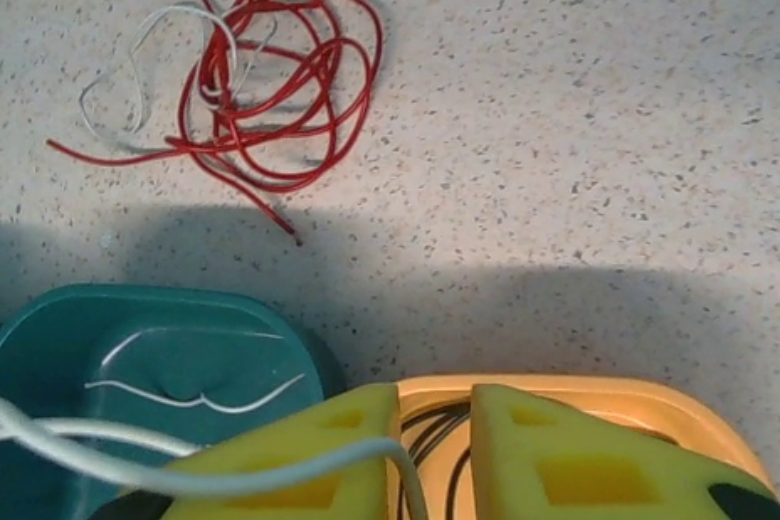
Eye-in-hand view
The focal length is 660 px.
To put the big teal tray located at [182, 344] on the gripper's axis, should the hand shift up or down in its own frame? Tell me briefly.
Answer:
The gripper should go down.
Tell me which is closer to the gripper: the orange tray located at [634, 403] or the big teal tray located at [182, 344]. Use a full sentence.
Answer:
Of the orange tray located at [634, 403] and the big teal tray located at [182, 344], the fingers are closer to the orange tray.
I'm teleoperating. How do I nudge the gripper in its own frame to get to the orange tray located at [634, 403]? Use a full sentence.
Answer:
The gripper should go 72 mm right, 104 mm down and 105 mm forward.
